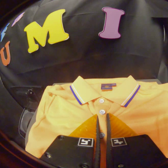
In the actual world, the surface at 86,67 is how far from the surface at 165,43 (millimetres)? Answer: I get 591 mm.
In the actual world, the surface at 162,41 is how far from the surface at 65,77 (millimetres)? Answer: I get 778 mm.
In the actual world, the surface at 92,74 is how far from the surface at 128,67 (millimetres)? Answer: I get 271 mm.
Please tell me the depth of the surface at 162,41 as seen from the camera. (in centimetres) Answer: I'd say 26.4 cm.
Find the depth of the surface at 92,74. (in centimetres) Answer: Somewhere near 60.2 cm.
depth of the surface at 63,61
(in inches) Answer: The depth is 21.8 in.
